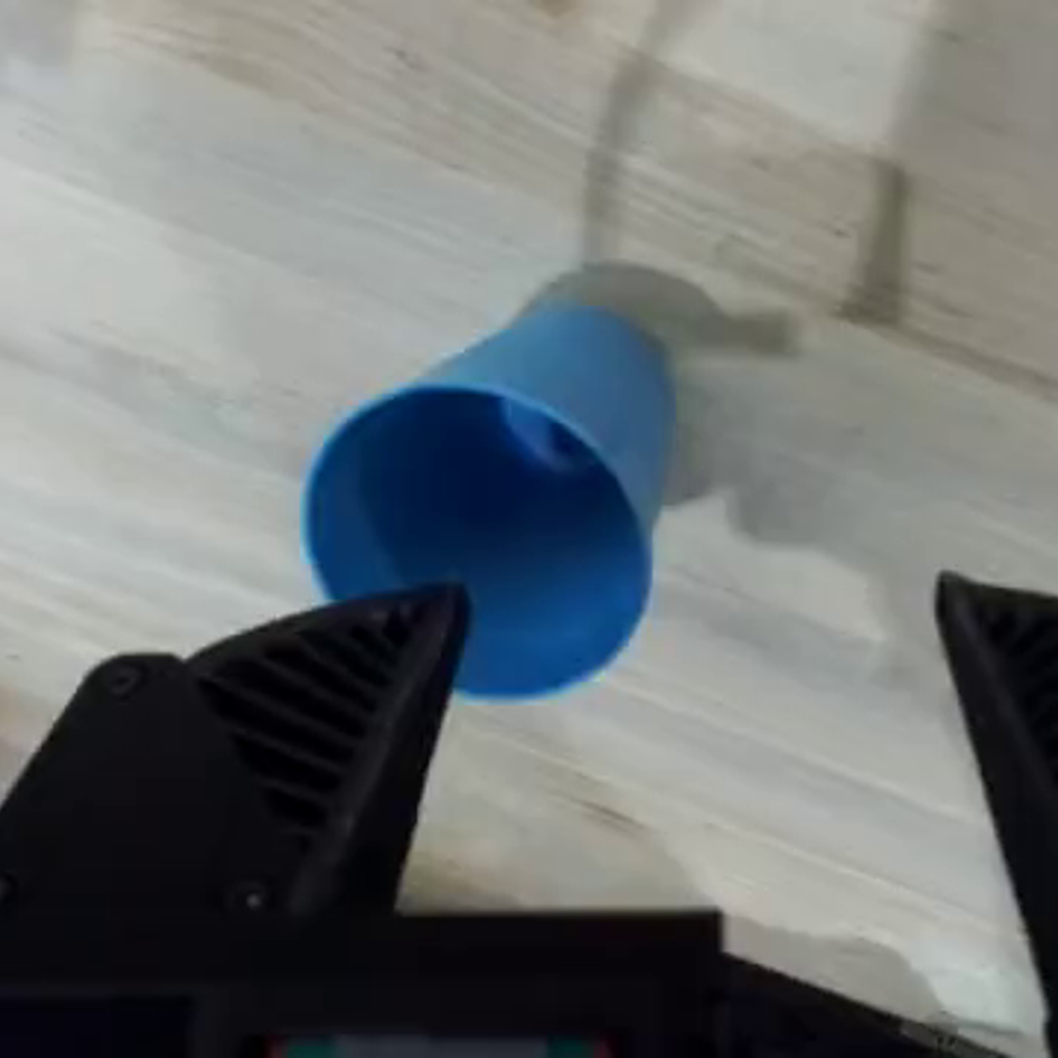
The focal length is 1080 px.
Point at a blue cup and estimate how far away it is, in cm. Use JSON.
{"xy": [483, 486], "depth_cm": 30.8}
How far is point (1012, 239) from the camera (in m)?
0.284
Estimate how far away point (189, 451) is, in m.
0.346
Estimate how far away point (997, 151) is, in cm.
27.5
